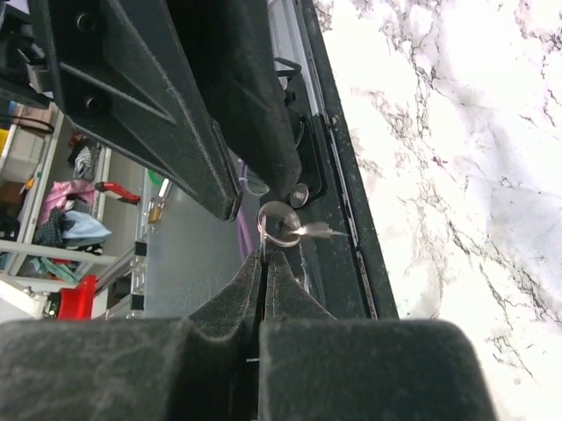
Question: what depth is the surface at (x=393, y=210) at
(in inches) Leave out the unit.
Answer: 12.5

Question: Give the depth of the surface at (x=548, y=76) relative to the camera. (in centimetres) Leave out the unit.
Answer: 24.6

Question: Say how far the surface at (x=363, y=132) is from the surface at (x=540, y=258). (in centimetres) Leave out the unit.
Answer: 20.2

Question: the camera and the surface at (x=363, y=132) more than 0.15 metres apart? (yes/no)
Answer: Yes

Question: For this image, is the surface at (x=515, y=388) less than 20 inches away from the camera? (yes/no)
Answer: Yes

